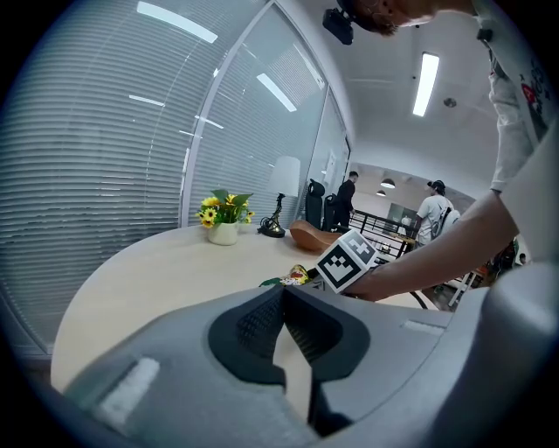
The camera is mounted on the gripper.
Do you think the surface at (232, 117) or the surface at (188, 136) is closer to the camera? The surface at (188, 136)
Do you think the surface at (328, 115) or the surface at (362, 115) is closer to the camera? The surface at (328, 115)
Do you think the surface at (325, 139) or the surface at (322, 182) is closer to the camera? The surface at (325, 139)
In the actual world, the surface at (334, 181) is how far from the surface at (362, 115)? A rough figure will do. Around 7 feet
